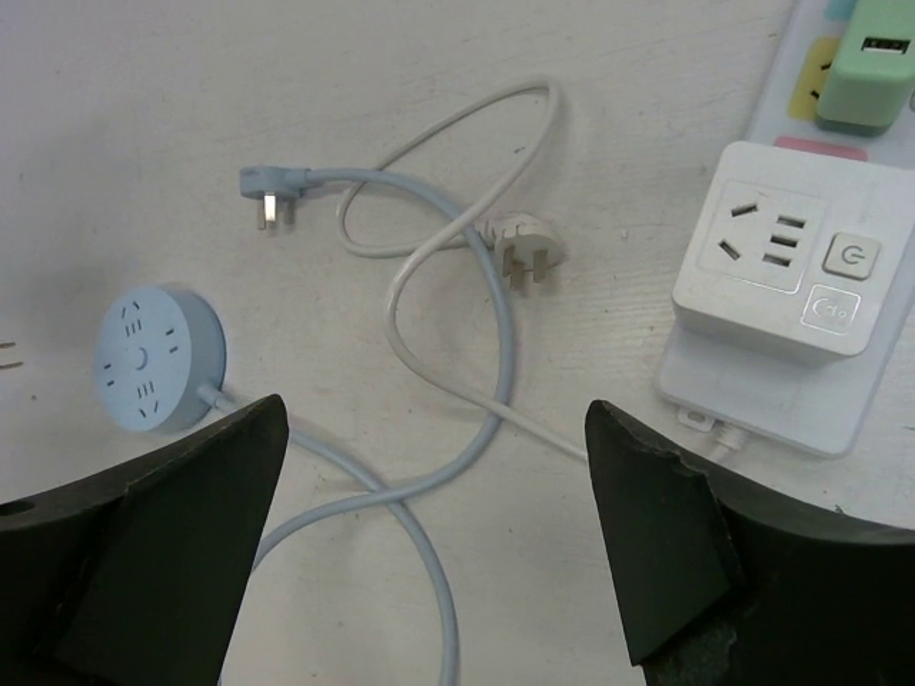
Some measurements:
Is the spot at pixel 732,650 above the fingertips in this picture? No.
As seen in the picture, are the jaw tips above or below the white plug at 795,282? The jaw tips appear below the white plug at 795,282 in the picture.
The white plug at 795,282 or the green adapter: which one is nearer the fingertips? It's the white plug.
